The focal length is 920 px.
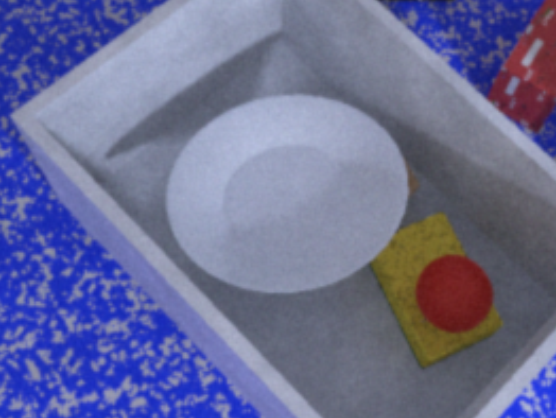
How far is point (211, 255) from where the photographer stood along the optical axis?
699 mm

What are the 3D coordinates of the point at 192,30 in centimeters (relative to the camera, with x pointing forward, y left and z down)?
(73.3, 6.7, -14.1)

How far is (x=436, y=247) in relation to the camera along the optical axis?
76.4 cm

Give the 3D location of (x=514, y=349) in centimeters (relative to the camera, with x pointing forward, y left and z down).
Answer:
(77.4, -20.3, 12.0)

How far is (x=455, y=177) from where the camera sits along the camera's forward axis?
2.550ft

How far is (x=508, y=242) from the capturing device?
2.572 feet

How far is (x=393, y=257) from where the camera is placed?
760mm

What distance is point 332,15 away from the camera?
2.466ft

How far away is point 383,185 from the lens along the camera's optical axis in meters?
0.721

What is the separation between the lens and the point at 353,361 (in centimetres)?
77.0

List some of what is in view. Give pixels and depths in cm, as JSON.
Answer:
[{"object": "plate", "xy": [287, 194], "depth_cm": 73.7}]
